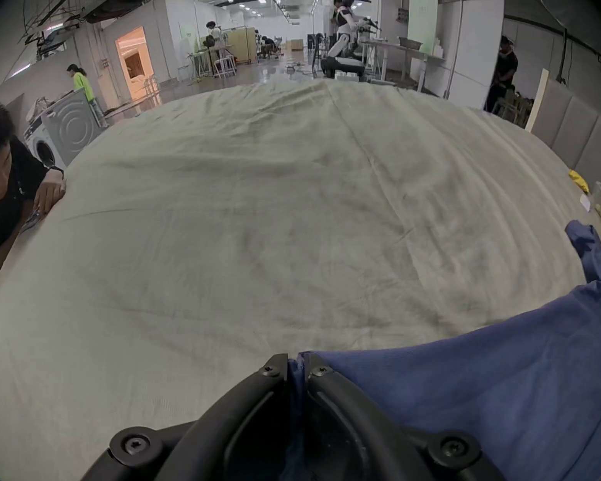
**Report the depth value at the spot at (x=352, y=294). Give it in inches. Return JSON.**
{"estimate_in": 5.4}

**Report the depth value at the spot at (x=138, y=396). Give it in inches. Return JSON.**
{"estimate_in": 3.5}

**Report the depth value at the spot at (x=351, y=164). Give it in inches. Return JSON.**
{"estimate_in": 9.3}

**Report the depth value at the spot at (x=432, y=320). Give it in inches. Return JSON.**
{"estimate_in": 4.8}

